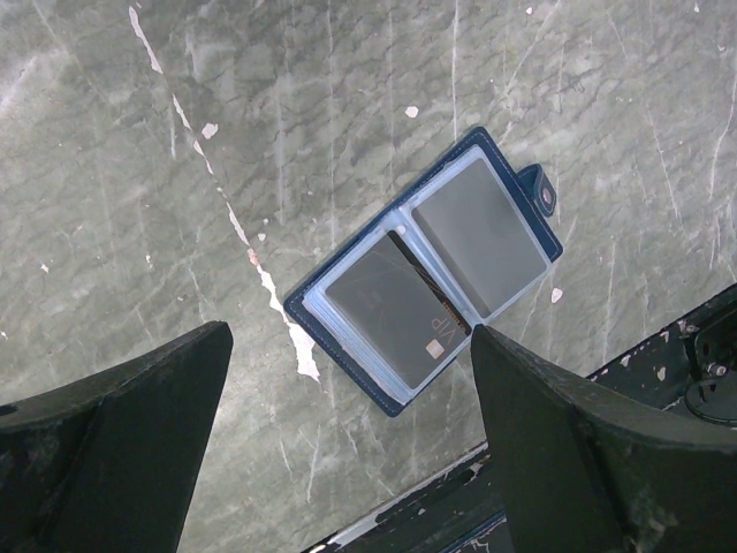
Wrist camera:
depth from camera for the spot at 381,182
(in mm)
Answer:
The depth is 262 millimetres.
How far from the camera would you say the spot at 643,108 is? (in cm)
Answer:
Depth: 30.7 centimetres.
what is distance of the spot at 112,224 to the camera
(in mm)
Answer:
Close to 225 millimetres.
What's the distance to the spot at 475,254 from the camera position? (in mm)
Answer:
The depth is 275 millimetres.
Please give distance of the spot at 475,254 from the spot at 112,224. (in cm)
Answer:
The distance is about 20.0 centimetres.
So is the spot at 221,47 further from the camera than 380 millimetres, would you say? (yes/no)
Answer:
No.
